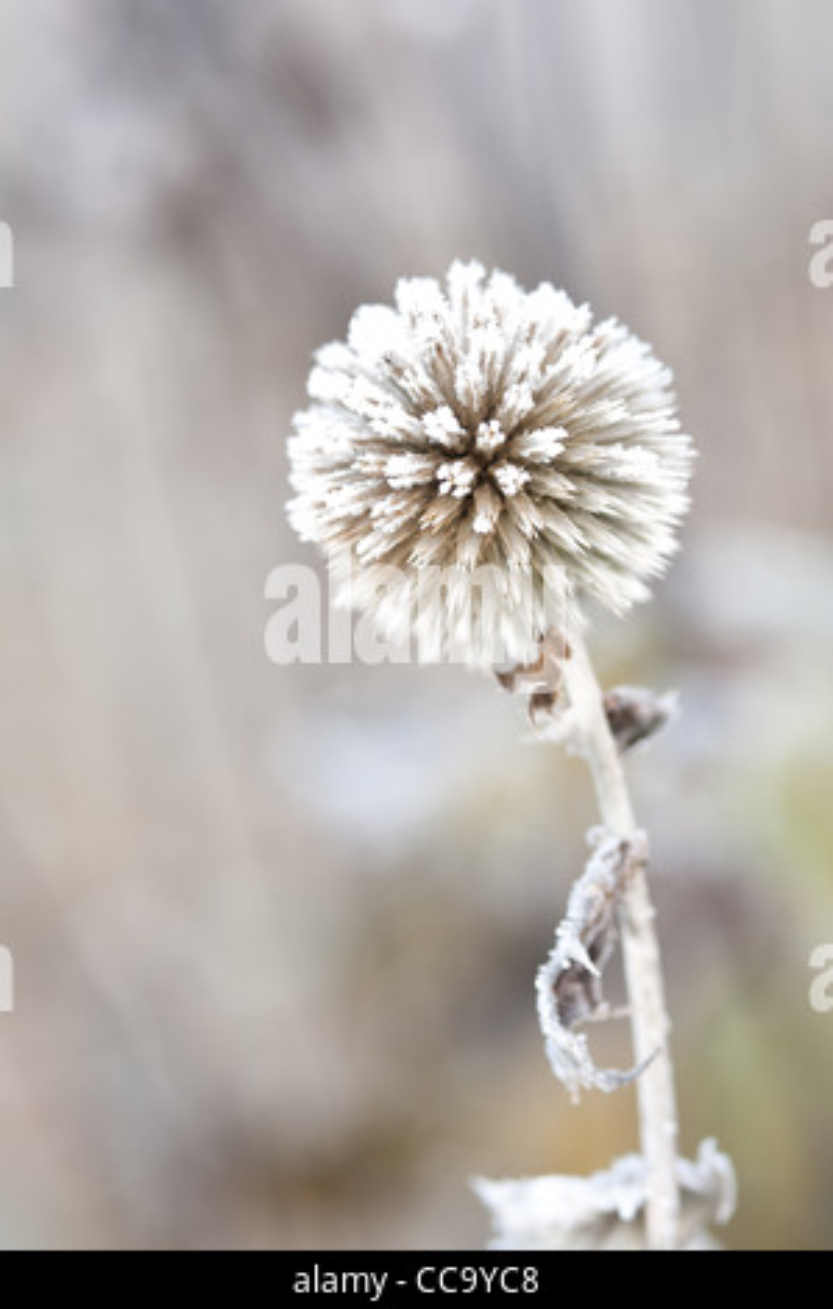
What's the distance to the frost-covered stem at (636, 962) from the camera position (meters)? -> 0.202 meters.
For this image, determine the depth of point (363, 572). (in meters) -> 0.198 meters.
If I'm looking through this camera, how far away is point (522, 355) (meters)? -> 0.192 meters.
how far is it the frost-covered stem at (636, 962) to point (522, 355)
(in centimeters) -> 6.2 centimeters.
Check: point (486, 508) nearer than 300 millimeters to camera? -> Yes.
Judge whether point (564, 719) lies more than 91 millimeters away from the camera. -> Yes.
